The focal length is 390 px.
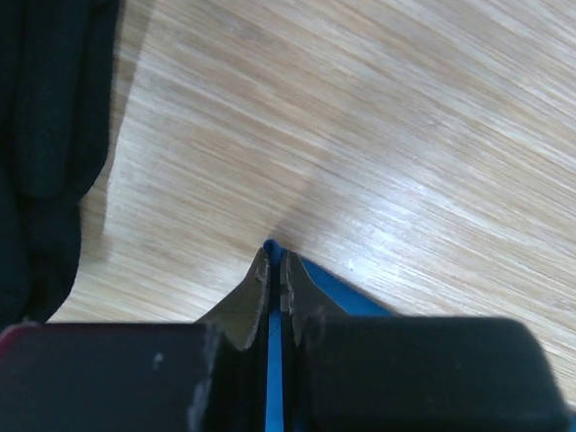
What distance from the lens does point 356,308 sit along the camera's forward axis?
0.527 ft

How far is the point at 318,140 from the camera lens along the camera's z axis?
136 mm

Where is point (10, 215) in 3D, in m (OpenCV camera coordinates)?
(-0.080, 0.000, 0.110)

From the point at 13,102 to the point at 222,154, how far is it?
0.062 metres

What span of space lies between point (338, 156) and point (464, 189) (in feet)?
0.164

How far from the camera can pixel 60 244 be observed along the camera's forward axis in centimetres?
13.2

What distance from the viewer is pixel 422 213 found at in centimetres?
14.8

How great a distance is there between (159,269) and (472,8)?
14.5 cm

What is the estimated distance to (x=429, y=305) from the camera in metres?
0.165

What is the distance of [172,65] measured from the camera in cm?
12.5

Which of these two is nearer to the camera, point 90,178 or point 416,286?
point 90,178

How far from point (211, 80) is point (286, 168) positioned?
0.039 metres

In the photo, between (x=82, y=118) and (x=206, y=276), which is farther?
(x=206, y=276)

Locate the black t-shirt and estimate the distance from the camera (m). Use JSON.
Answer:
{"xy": [31, 123], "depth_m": 0.103}

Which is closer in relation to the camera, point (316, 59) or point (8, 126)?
point (8, 126)

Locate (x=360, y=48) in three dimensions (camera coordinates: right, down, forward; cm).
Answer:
(2.4, -5.4, 12.4)

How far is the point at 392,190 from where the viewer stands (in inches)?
5.67

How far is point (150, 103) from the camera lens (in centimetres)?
13.0
